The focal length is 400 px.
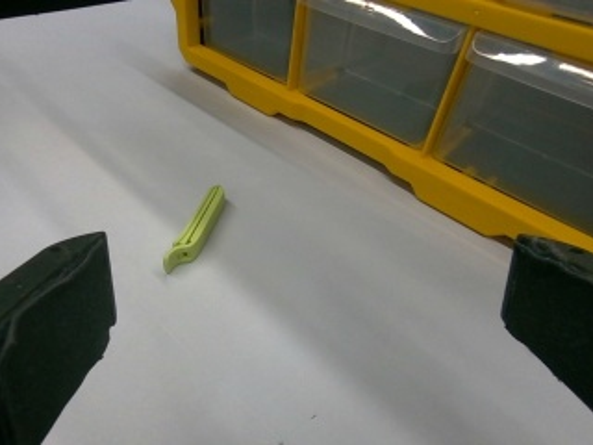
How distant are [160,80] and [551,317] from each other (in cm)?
37.1

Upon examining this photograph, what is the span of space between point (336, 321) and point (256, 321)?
0.039 meters

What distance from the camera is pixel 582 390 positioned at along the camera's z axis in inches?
3.00

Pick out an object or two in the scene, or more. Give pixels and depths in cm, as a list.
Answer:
- clip [195, 228]: 21.9 cm

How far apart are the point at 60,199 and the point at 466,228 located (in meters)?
0.255

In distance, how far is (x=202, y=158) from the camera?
0.286 m

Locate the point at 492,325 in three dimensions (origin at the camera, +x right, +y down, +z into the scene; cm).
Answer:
(9.9, 5.2, 21.0)

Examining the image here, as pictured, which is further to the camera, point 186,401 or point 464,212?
point 464,212

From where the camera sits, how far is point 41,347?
6.1 cm

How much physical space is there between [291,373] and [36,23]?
0.493 meters

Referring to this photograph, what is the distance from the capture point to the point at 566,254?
0.260 ft

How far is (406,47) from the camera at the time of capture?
25.0 cm

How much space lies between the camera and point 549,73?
19.8 centimetres

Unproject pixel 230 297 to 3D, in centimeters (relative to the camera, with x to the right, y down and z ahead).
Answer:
(-3.3, 3.8, 20.2)

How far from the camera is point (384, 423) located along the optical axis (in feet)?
0.547

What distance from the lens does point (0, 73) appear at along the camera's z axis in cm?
34.6

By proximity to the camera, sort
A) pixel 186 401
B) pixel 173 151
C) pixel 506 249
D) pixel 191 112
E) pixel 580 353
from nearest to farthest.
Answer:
1. pixel 580 353
2. pixel 186 401
3. pixel 506 249
4. pixel 173 151
5. pixel 191 112

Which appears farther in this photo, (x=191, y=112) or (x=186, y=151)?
(x=191, y=112)
